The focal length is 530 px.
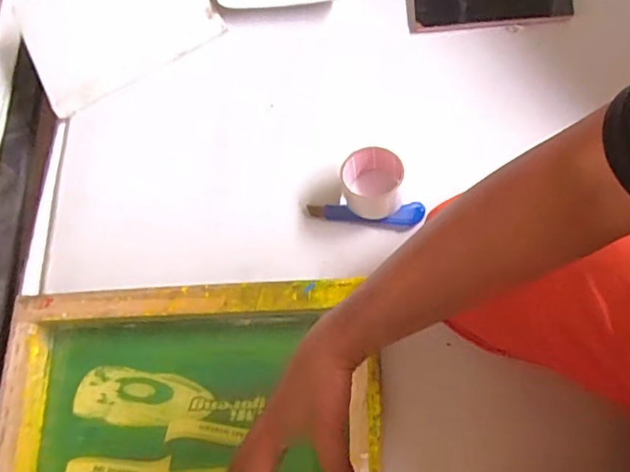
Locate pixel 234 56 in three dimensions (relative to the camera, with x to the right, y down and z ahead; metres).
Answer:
(-0.109, -0.252, 0.777)

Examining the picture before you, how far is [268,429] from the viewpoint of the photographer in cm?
41.7

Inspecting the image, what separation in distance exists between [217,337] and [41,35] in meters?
0.54

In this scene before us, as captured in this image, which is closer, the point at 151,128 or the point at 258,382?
the point at 258,382

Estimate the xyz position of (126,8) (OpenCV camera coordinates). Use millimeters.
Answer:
(-282, -344, 858)

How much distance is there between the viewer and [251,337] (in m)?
0.67

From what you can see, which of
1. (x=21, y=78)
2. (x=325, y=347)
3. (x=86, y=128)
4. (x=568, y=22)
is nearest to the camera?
(x=325, y=347)

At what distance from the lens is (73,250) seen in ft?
2.46

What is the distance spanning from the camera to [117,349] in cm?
69.6

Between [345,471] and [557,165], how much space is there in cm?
28.5

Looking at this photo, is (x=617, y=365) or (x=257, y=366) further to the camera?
(x=257, y=366)

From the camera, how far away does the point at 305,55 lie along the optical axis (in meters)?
0.78

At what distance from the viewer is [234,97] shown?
0.77 meters

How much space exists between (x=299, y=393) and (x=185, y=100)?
51.1cm

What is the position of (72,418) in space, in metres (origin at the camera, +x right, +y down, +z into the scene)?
(-0.299, 0.230, 0.683)

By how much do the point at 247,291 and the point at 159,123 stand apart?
11.70 inches

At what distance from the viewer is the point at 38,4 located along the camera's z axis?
86.4cm

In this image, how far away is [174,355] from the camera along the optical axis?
0.69 m

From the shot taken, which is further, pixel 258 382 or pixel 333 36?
pixel 333 36

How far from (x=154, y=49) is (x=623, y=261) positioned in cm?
70.3

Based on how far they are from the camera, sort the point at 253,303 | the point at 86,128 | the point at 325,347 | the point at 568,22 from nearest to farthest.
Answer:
the point at 325,347
the point at 253,303
the point at 568,22
the point at 86,128

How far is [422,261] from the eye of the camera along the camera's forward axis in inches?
16.01

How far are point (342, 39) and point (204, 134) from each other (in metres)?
0.24
